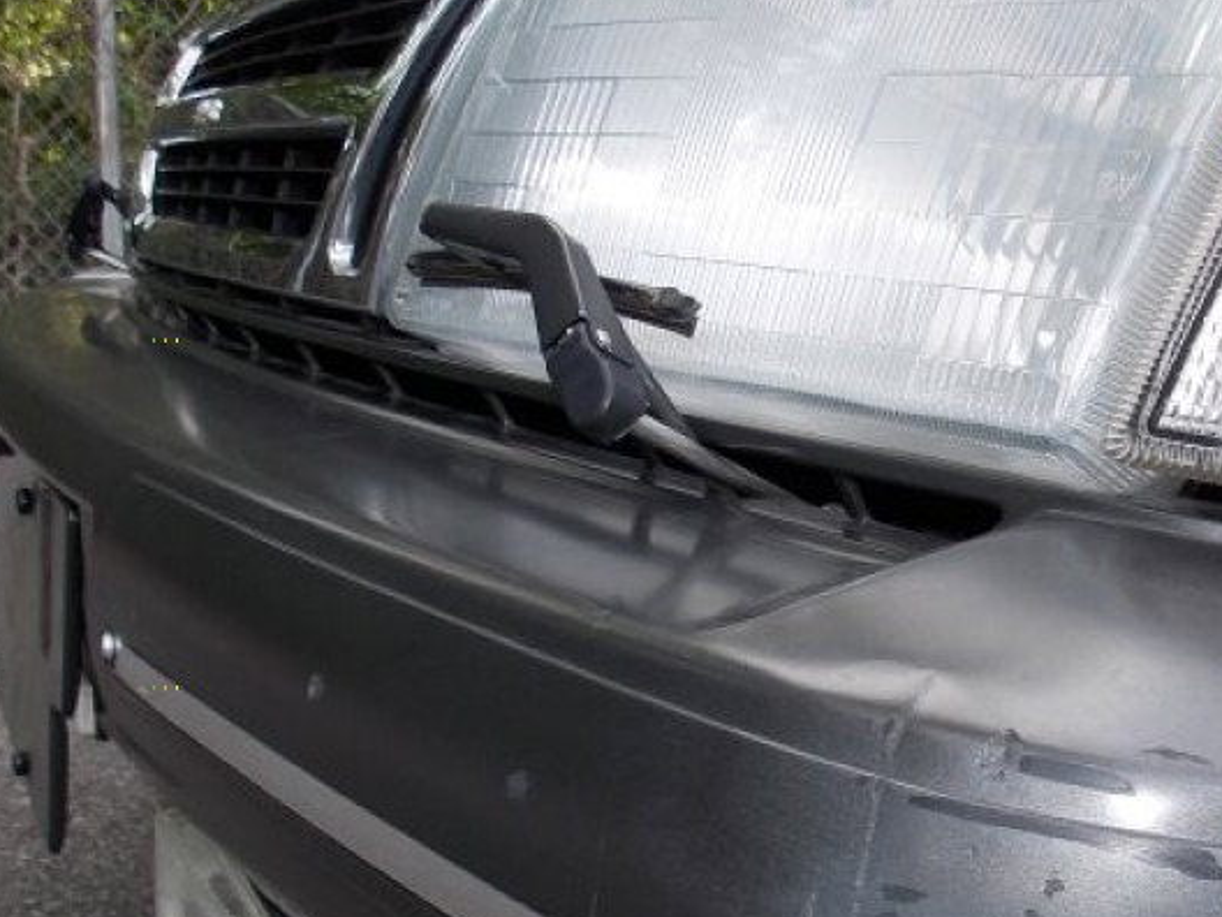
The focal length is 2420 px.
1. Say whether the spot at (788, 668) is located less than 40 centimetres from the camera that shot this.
nope
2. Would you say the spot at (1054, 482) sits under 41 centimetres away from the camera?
nope
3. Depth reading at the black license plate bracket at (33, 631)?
104.5 centimetres
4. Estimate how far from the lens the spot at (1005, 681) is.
60.9 centimetres
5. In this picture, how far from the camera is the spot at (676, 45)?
80.4 centimetres
